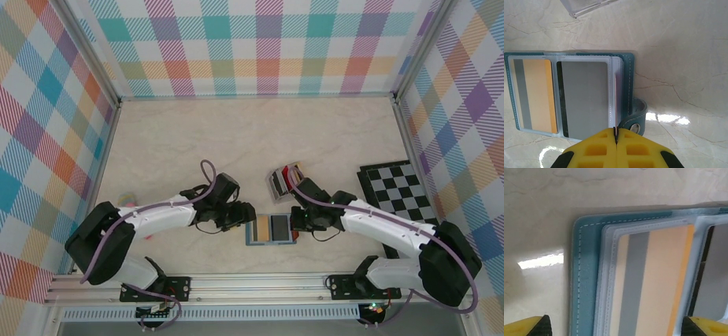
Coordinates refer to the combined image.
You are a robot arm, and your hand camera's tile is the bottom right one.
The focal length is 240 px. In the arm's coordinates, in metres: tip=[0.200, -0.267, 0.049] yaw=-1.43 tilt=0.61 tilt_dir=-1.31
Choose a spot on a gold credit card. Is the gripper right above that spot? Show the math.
Gold credit card: pixel (658, 286)
Going straight down, the gripper lands at: (580, 293)
Gap right in the picture ≈ 0.045 m
Gap up in the picture ≈ -0.009 m, after correcting for the viewing angle (in raw pixels, the point is above the landing spot)
Picture right, in the arm's axes = (cos(yaw), sin(yaw)) = (cos(-1.43), sin(-1.43)) = (0.140, -0.990)
Picture up, in the arm's axes = (-sin(yaw), cos(yaw)) = (0.990, 0.140)
Move = gap right × picture right + gap up × picture up = 0.045 × (0.140, -0.990) + (-0.009) × (0.990, 0.140) = (-0.003, -0.046) m
Target = tip + move = (0.200, -0.267) + (-0.003, -0.046) = (0.197, -0.313) m
Length of the move = √((-0.003)² + (-0.046)²) = 0.046 m
Lined up (within 0.02 m)? 0.046 ≥ 0.02, so no
